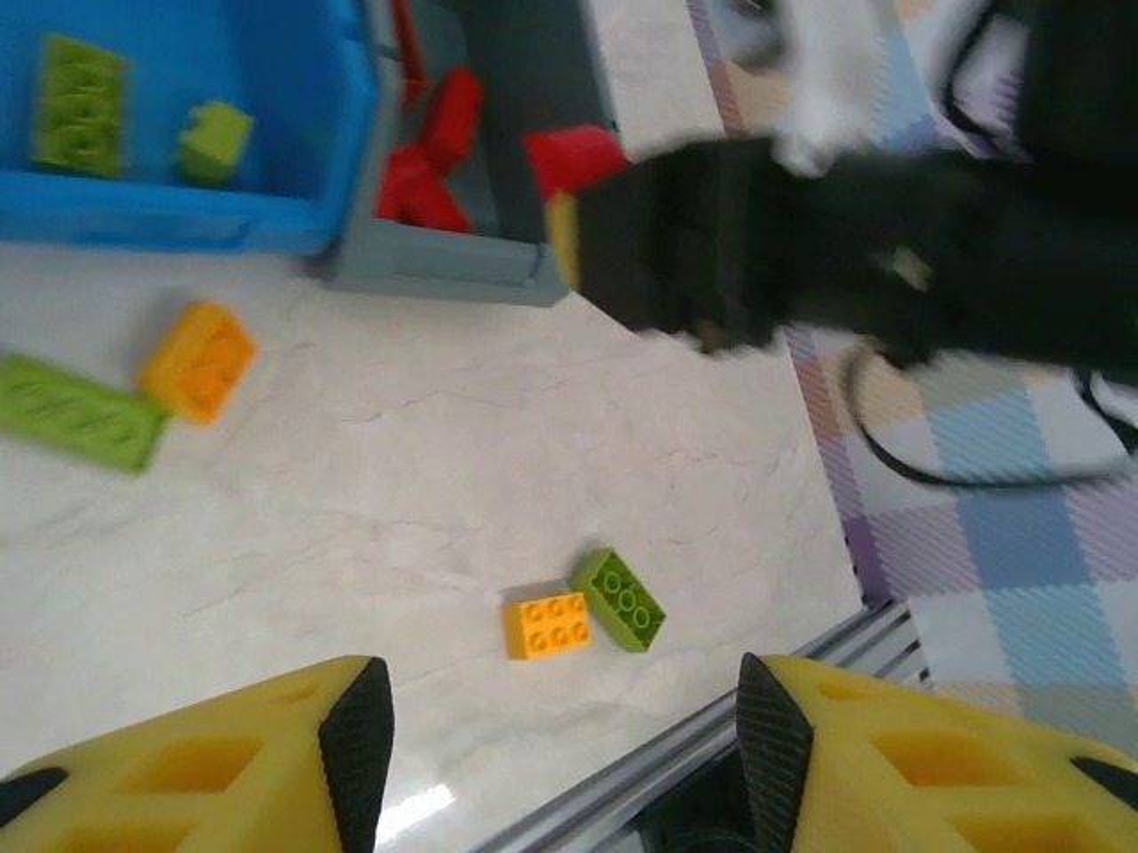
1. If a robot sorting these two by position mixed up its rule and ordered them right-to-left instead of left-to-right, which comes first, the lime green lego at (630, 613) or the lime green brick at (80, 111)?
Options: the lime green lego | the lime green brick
the lime green lego
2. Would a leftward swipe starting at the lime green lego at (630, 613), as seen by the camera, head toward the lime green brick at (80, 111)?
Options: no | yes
yes
